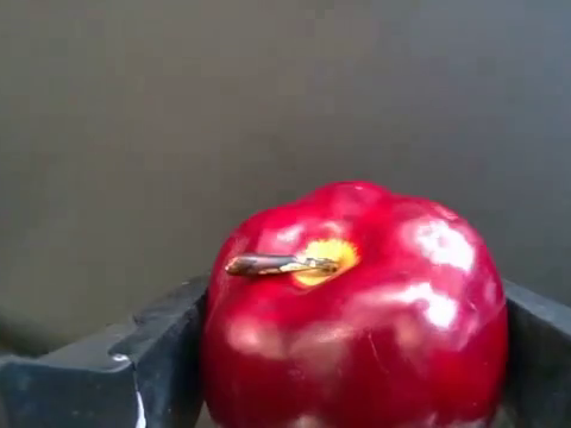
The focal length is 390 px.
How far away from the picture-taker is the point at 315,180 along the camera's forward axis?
19.2 centimetres

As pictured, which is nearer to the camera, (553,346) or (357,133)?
(553,346)

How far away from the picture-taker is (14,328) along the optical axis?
0.219 m

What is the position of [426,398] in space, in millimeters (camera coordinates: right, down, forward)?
(23, 30, 62)

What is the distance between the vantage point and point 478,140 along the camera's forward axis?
0.187 m

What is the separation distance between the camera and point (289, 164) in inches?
7.51

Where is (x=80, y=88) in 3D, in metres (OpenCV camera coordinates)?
(-0.097, -0.059, 0.185)

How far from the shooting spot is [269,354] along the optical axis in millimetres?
66

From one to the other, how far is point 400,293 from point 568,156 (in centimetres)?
17.9

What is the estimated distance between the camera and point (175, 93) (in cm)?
18.4

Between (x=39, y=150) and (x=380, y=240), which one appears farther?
(x=39, y=150)

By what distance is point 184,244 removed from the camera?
0.666 ft

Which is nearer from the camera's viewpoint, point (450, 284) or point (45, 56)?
point (450, 284)

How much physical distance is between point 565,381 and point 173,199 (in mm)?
173

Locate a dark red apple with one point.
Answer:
[355,312]

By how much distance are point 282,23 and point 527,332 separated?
15.7 cm

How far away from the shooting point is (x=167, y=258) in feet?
0.675

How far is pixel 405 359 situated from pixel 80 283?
198 millimetres
